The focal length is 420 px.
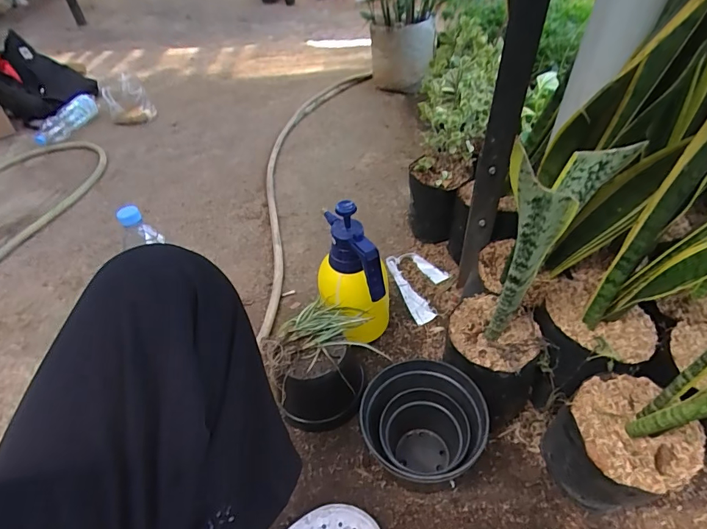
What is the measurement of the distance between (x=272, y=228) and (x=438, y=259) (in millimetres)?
447

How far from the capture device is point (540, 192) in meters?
0.420

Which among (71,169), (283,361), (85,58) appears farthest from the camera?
(85,58)

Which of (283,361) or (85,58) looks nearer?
(283,361)

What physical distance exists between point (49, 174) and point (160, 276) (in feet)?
4.407

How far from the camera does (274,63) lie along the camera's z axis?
2033 mm

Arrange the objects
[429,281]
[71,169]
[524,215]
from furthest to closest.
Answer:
[71,169]
[429,281]
[524,215]

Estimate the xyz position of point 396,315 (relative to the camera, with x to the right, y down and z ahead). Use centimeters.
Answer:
(9.3, 11.1, 91.0)

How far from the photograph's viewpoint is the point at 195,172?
135.7 centimetres

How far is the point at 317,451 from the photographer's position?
0.706 m

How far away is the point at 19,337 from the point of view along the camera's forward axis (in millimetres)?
951

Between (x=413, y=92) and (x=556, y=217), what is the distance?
1.412 meters

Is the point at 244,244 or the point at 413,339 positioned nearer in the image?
the point at 413,339

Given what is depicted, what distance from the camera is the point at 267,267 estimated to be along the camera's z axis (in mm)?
1051

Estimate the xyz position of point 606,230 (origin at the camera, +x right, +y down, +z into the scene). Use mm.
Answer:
(384, -51, 633)

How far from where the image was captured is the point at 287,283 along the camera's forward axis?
3.314ft

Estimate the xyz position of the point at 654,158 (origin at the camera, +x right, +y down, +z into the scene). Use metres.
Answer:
(0.378, -0.133, 0.524)

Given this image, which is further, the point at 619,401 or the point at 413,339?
the point at 413,339

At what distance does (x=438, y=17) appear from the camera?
1.691m

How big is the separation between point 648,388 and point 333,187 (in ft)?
3.126

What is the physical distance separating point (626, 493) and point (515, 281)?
295 mm

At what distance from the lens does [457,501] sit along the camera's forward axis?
625mm

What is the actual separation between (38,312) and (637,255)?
1.199m
